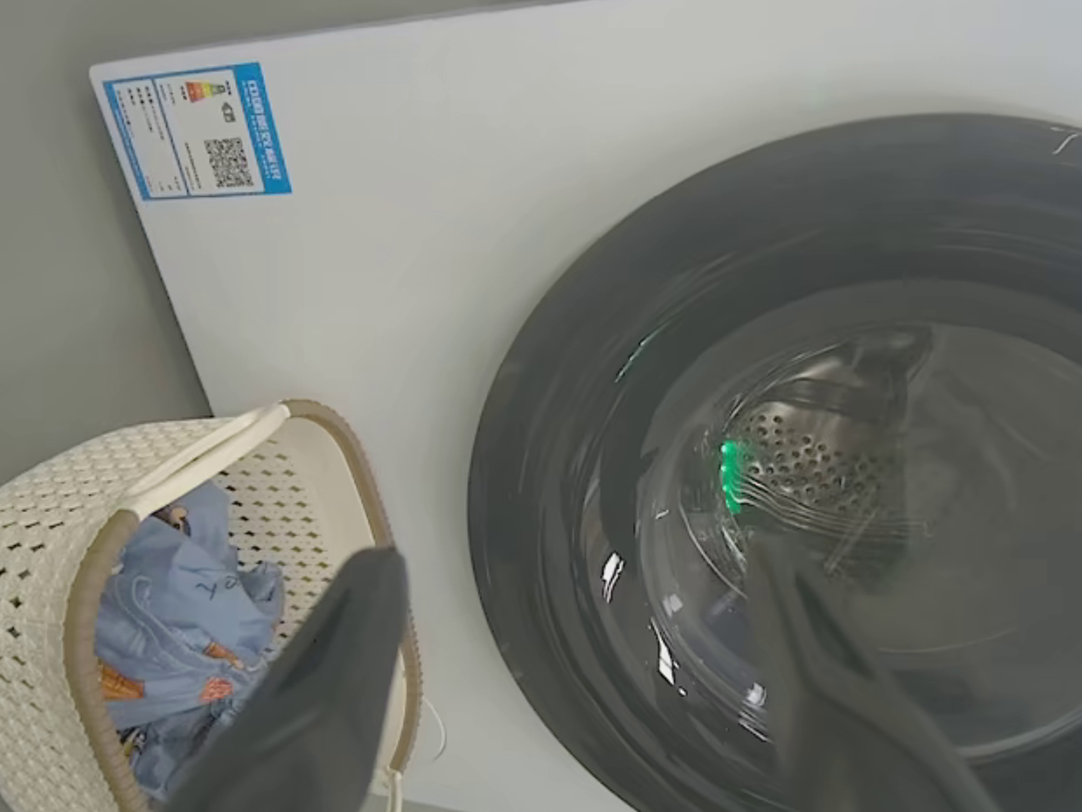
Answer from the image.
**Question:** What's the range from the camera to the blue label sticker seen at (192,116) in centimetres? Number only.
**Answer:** 44.6

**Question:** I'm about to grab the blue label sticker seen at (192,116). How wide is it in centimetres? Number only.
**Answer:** 6.5

